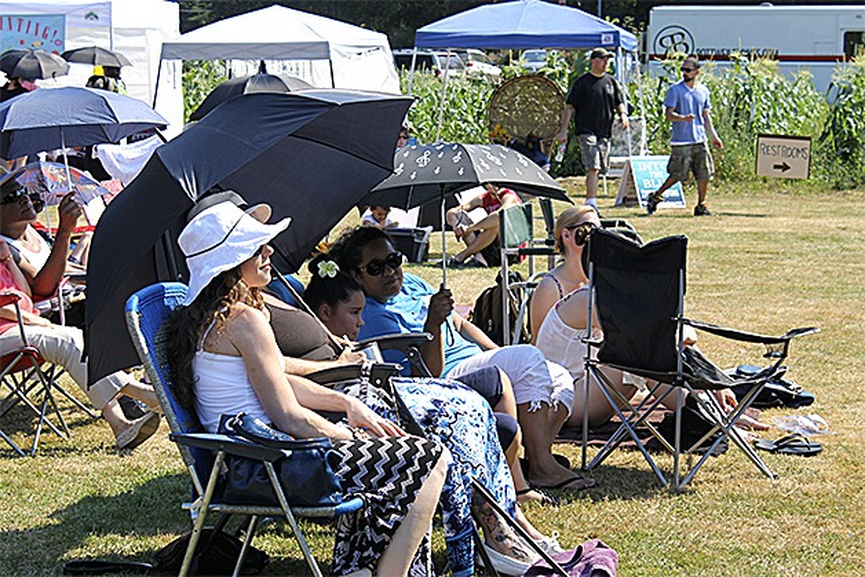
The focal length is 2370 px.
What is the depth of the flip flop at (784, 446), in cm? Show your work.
Endpoints: (752, 442), (823, 448)
True span ≈ 32.5 cm
Apparent span = √((823 - 752)² + (448 - 442)²) = 71 px
Distance from the camera = focal length × true span / apparent span = 2370 × 32.5 / 71 = 1084.9 cm
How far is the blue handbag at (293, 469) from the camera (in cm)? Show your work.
Endpoints: (222, 491), (343, 491)
True span ≈ 34.0 cm
Apparent span = 343 - 222 = 121 px
Distance from the camera = focal length × true span / apparent span = 2370 × 34.0 / 121 = 666.0 cm
